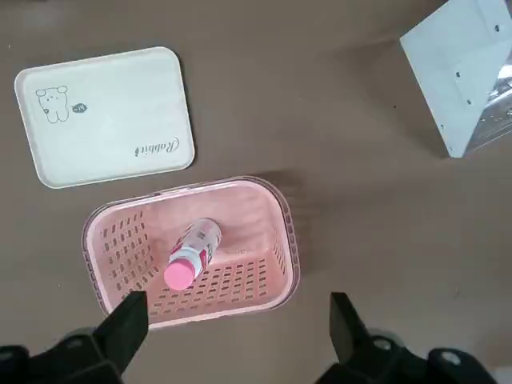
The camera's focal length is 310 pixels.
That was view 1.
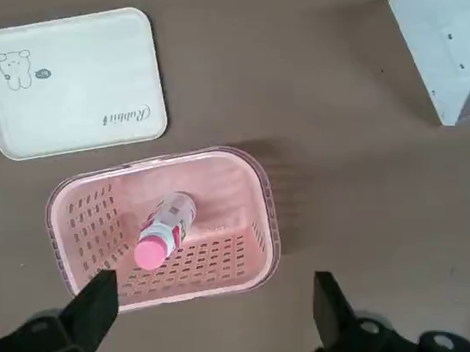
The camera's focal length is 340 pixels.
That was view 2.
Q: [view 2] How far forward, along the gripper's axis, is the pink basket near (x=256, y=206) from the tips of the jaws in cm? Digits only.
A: 29.4
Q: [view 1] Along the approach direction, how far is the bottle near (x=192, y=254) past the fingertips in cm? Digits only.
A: 27.0
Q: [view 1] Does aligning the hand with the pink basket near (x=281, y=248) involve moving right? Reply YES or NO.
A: YES.
